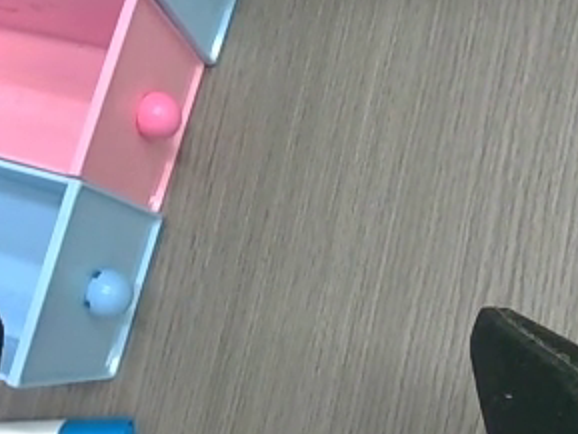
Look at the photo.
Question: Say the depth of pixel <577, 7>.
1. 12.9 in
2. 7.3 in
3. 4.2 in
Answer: 1. 12.9 in

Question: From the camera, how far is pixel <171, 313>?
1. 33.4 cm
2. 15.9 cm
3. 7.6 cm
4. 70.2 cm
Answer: 1. 33.4 cm

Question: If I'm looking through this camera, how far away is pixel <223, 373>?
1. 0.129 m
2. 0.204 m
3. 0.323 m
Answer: 3. 0.323 m

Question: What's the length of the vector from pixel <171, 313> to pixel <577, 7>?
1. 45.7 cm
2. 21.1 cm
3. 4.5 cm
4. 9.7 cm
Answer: 2. 21.1 cm

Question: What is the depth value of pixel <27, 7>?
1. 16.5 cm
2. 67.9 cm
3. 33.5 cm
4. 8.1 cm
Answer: 3. 33.5 cm

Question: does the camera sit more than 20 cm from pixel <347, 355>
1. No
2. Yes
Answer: 2. Yes

